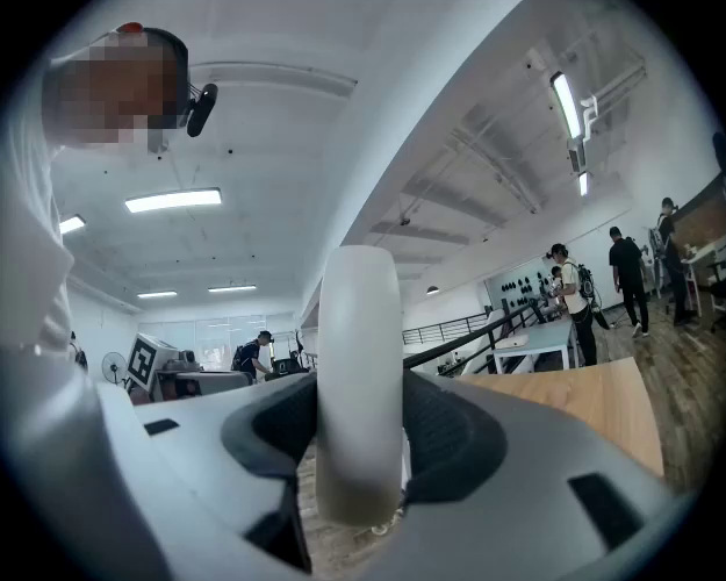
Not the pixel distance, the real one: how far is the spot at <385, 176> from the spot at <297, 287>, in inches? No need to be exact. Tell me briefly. The spot at <385, 176> and the spot at <297, 287> sit about 210 inches from each other.
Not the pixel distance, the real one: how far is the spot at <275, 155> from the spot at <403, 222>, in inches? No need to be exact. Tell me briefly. The spot at <275, 155> and the spot at <403, 222> sit about 86 inches from each other.
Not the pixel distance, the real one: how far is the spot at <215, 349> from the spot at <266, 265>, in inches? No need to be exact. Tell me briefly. The spot at <215, 349> and the spot at <266, 265> sit about 117 inches from each other.
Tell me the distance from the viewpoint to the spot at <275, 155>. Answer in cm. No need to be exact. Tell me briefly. Along the camera's viewing axis, the spot at <275, 155> is 188 centimetres out.
